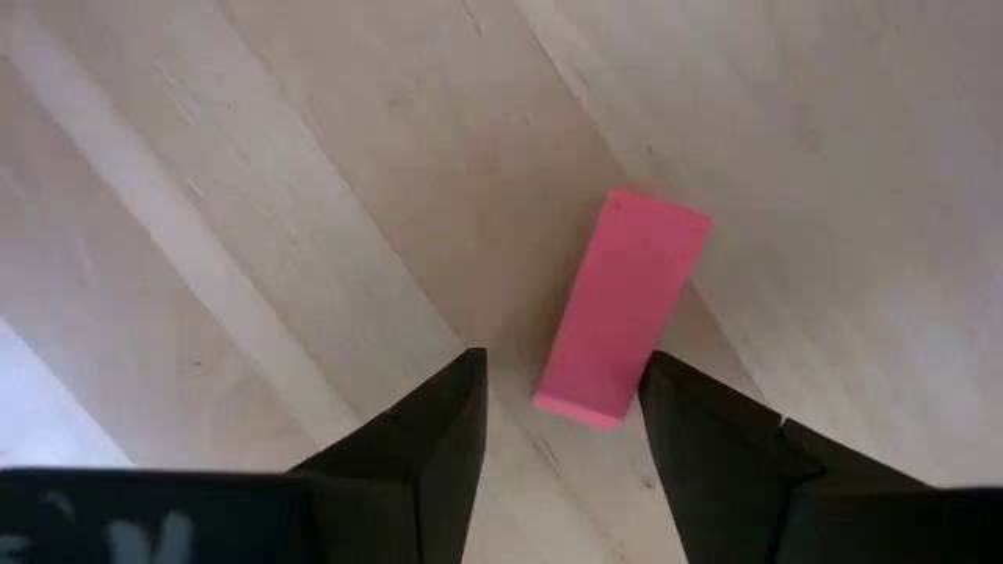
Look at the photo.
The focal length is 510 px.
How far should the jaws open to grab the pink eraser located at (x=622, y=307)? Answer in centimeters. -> Approximately 1.8cm
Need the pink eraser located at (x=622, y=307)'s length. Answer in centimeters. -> Approximately 4.6cm
